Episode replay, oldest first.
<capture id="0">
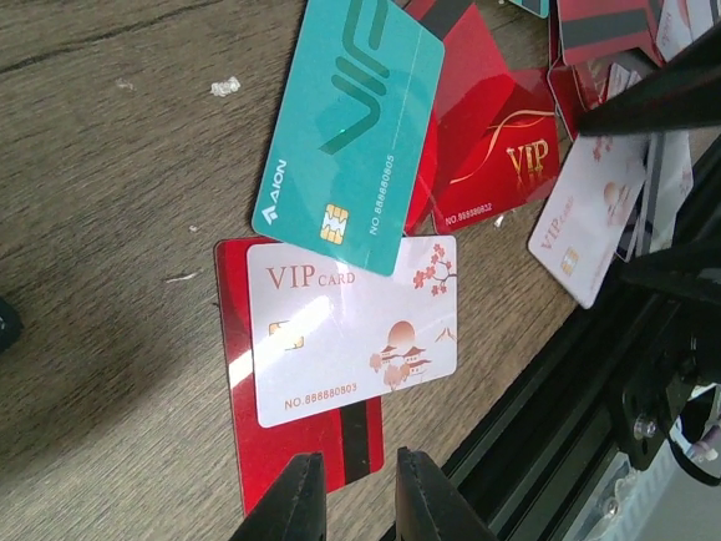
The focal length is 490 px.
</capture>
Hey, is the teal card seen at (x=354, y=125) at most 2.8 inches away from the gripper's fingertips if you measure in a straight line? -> Nope.
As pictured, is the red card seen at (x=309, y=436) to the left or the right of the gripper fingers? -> Left.
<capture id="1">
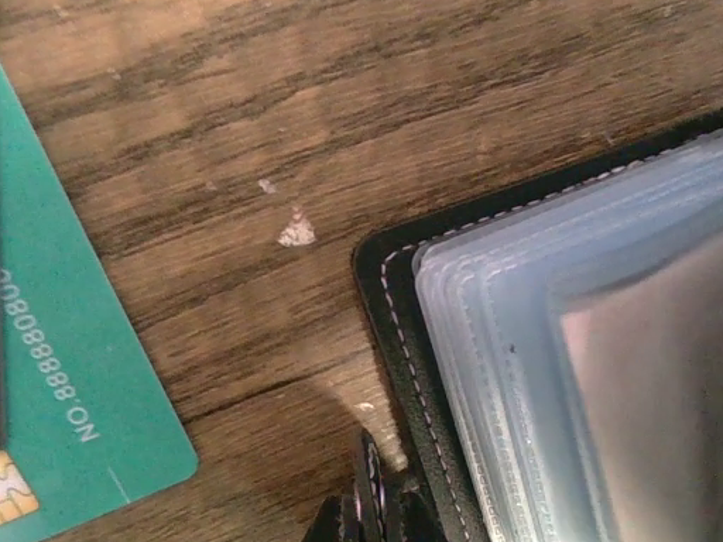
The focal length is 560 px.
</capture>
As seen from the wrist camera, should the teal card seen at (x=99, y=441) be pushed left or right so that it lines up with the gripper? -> Right.
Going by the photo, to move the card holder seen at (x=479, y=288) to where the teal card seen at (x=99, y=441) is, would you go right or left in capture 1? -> Left.
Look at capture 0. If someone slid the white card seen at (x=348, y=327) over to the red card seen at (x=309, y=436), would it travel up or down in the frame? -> Down.
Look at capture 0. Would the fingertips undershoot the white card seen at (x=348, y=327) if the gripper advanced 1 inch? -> Yep.
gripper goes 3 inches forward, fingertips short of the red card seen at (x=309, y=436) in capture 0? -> Nope.
